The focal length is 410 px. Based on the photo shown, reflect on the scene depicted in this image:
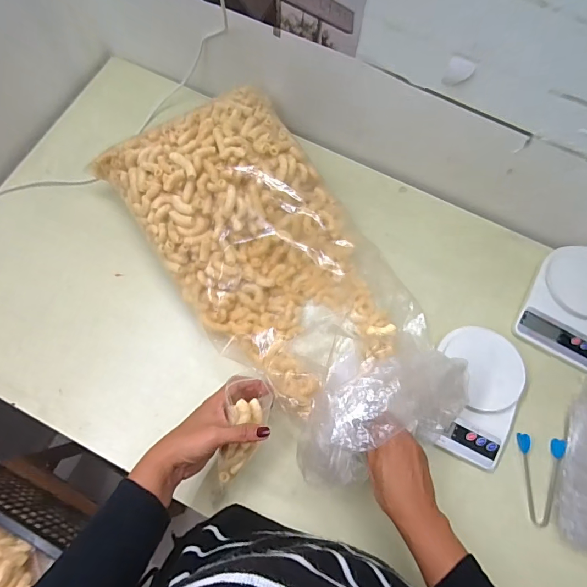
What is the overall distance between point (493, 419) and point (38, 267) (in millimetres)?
716

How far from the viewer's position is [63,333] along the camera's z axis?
2.023 feet

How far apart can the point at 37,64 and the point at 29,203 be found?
220 millimetres

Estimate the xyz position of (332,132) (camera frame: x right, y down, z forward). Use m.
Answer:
(0.065, -0.268, 0.684)

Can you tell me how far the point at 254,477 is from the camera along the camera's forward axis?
0.557 m

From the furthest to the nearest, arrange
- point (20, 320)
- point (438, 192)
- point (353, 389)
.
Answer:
point (438, 192) > point (20, 320) > point (353, 389)

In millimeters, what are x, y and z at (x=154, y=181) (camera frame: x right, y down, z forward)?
(-191, -154, 564)

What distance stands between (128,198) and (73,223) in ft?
0.501

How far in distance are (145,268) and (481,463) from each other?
0.562m

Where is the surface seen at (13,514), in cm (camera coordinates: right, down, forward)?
(-37.2, 29.3, 54.5)

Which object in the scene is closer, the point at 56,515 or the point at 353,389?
the point at 353,389

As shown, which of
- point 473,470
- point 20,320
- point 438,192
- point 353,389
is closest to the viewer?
point 353,389

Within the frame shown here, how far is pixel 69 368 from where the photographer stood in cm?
60.1

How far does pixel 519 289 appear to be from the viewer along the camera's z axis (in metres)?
0.639

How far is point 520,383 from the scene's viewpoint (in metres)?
0.567

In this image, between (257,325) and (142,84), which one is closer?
(257,325)

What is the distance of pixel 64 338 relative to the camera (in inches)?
24.20

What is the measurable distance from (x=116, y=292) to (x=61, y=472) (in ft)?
2.743

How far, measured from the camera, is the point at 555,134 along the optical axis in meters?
0.507

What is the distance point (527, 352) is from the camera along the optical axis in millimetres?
616

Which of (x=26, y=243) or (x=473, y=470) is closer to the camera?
(x=473, y=470)

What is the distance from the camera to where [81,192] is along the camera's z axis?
2.276 feet

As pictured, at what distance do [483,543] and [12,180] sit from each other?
890 millimetres
